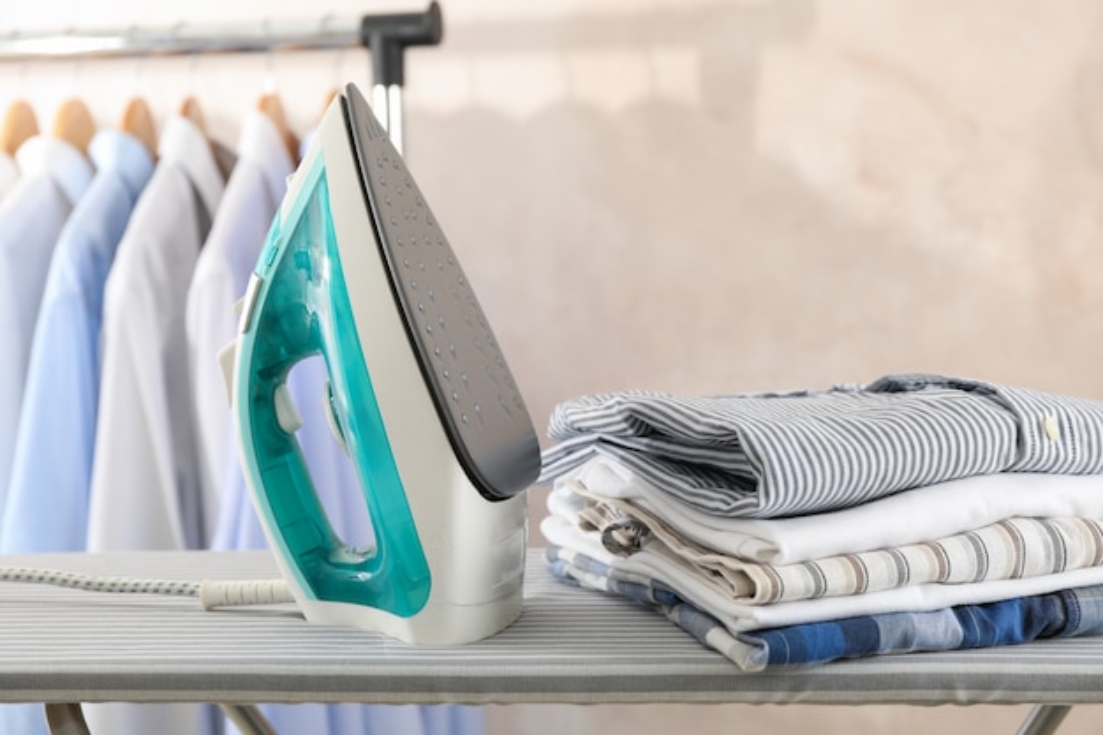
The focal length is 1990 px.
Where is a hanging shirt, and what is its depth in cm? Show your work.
Position in the image: (152, 356)
Edges: (131, 547), (177, 117)
Size in the image = sqrt((177 - 131)**2 + (547 - 117)**2) = 432 px
Real size ~ 33.9 cm
Distance from the camera = focal length * real size / size in the image = 1990 * 33.9 / 432 = 156.2 cm
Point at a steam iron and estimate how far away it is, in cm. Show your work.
Position in the image: (384, 402)
Edges: (326, 111), (432, 640)
Size in the image = sqrt((432 - 326)**2 + (640 - 111)**2) = 540 px
Real size ~ 29.7 cm
Distance from the camera = focal length * real size / size in the image = 1990 * 29.7 / 540 = 109.5 cm
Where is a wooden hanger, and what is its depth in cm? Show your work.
Position in the image: (279, 122)
Edges: (265, 94), (298, 159)
Size in the image = sqrt((298 - 265)**2 + (159 - 94)**2) = 73 px
Real size ~ 6.4 cm
Distance from the camera = focal length * real size / size in the image = 1990 * 6.4 / 73 = 174.5 cm
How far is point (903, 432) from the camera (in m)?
1.104
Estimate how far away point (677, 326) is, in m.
1.819
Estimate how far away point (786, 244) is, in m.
1.800
